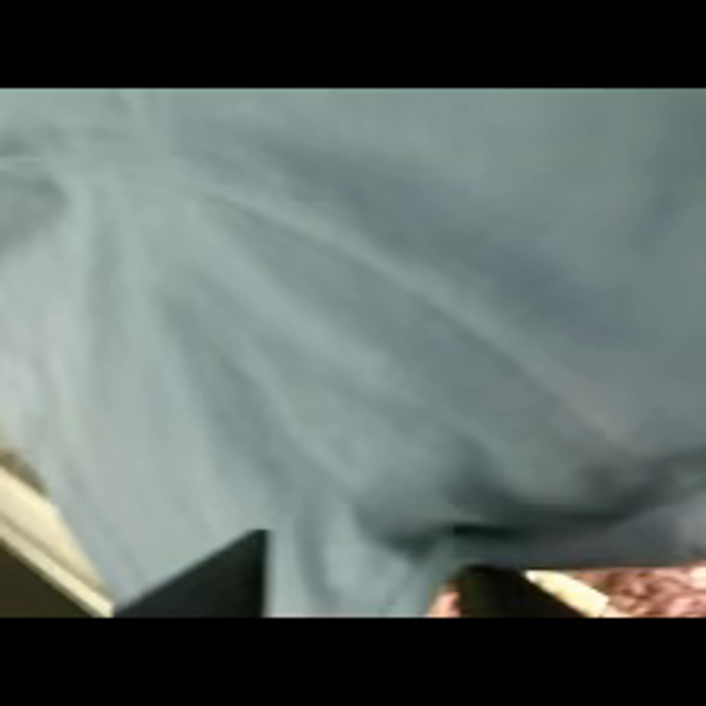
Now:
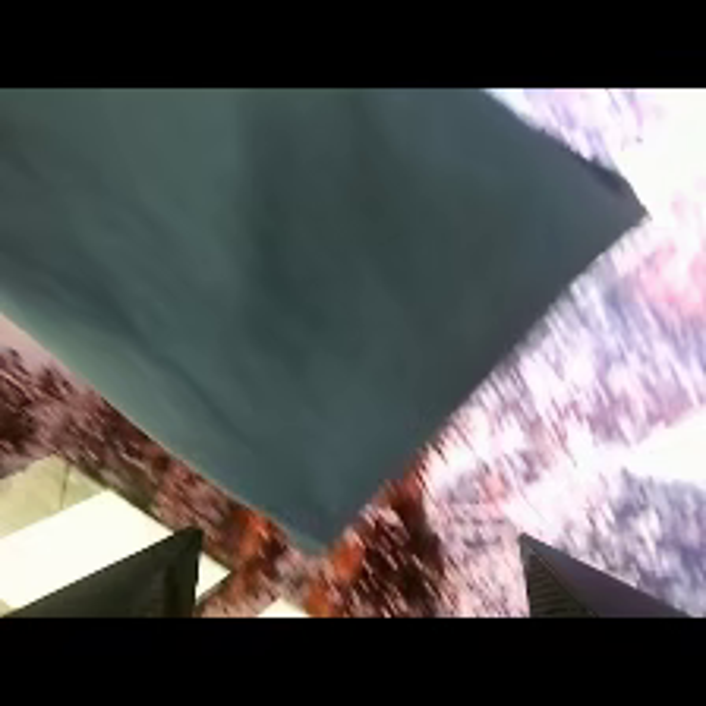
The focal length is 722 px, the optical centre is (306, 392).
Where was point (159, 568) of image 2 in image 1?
on the gripper
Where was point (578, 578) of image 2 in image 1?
on the gripper
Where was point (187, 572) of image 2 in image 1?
on the gripper
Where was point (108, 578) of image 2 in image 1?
on the gripper
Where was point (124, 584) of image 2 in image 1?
on the gripper
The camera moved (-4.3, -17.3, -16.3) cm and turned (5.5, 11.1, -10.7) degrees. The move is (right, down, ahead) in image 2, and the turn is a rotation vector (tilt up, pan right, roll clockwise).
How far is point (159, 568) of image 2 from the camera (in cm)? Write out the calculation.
Match in image 1: it moves with the camera, so can't triangulate
Estimated depth ≈ 15.9 cm
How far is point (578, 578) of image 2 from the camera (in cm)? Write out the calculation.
Match in image 1: it moves with the camera, so can't triangulate
Estimated depth ≈ 15.7 cm
